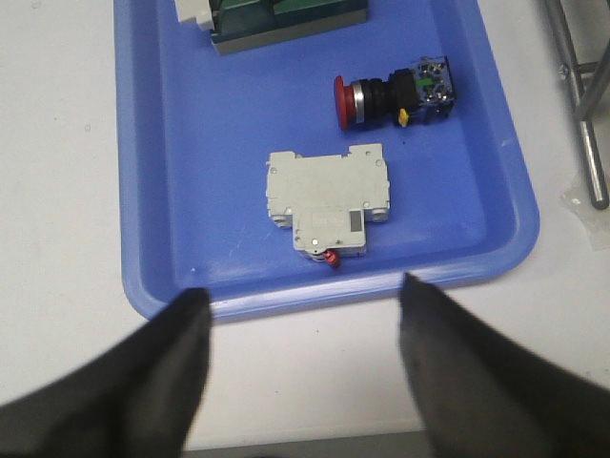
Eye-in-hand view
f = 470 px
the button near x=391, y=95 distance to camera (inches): 12
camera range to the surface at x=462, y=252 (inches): 11
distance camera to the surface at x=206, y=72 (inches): 14
